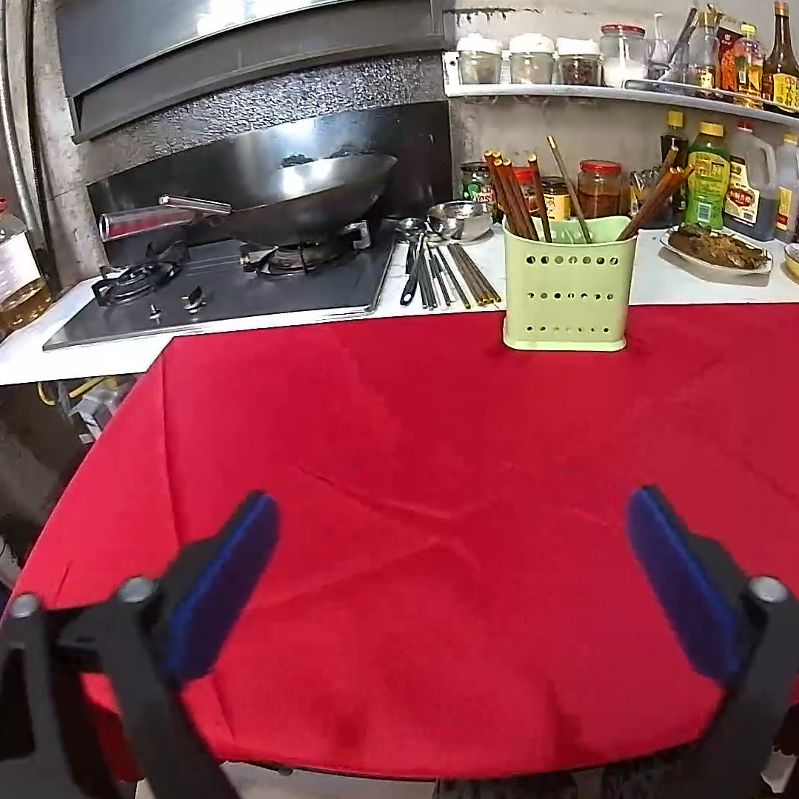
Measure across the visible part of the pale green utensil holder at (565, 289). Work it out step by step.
Physical span ≈ 13.4 cm
Opposite edges: (505, 284), (630, 283)
Span in the image = √((630 − 505)² + (284 − 283)²) = 125 px
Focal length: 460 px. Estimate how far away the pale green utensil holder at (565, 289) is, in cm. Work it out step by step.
Depth = focal length × physical span / span in the image = 460 × 13.4 / 125 = 49.3 cm
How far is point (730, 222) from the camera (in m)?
0.859
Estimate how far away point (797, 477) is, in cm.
31.8
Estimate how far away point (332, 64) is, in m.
0.747
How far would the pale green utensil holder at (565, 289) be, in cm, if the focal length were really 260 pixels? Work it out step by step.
Depth = focal length × physical span / span in the image = 260 × 13.4 / 125 = 27.9 cm
